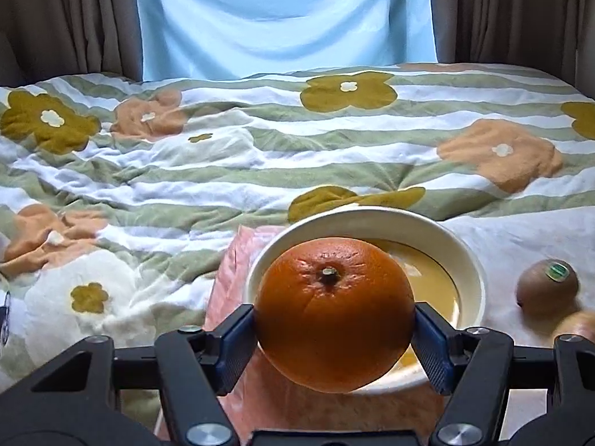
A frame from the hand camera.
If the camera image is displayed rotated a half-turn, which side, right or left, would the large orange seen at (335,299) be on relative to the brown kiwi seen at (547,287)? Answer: right
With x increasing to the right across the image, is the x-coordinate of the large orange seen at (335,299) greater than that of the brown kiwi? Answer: no
